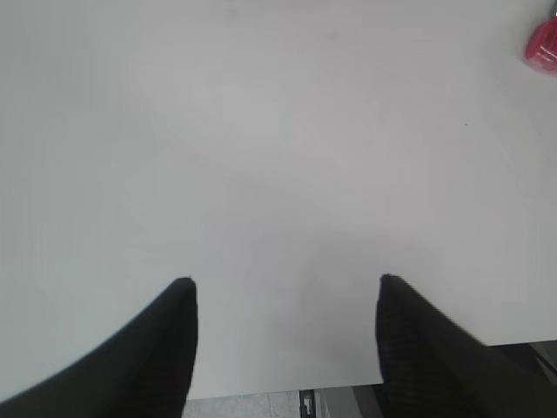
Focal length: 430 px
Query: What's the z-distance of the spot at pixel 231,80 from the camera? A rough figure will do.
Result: About 34 cm.
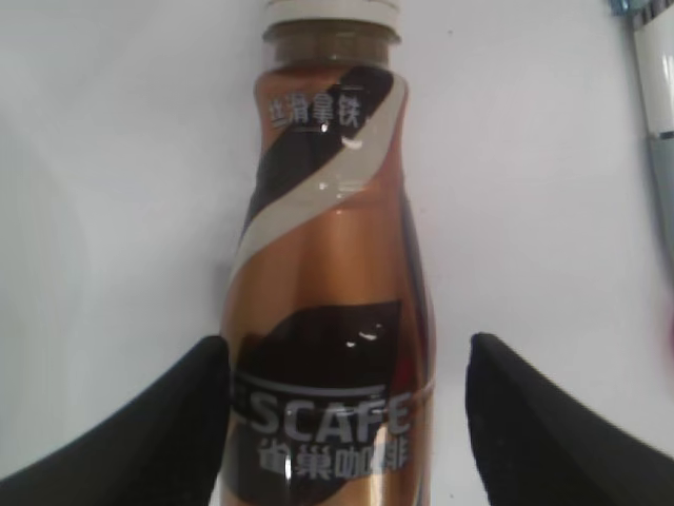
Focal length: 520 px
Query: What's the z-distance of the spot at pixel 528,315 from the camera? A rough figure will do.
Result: About 17 cm.
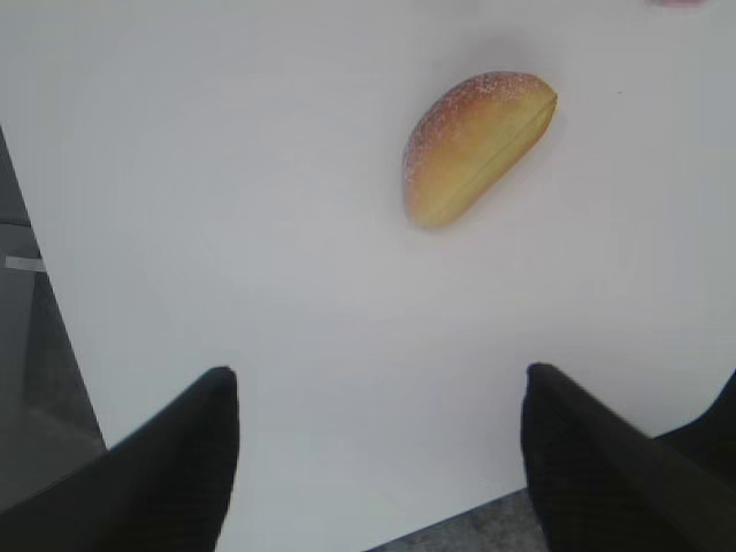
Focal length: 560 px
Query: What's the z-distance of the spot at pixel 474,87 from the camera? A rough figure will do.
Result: About 35 cm.
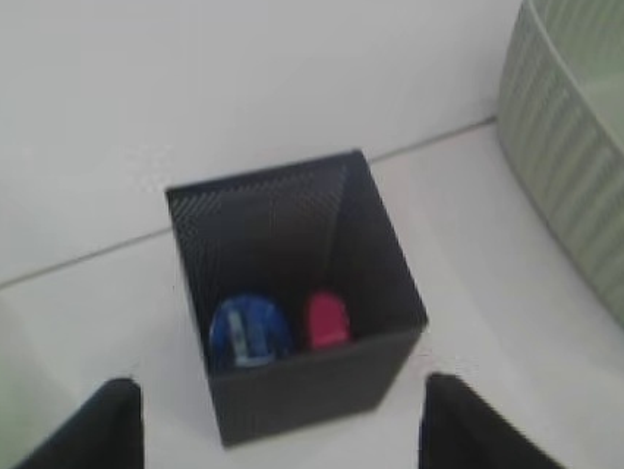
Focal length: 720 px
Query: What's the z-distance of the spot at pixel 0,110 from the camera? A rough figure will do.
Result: About 38 cm.
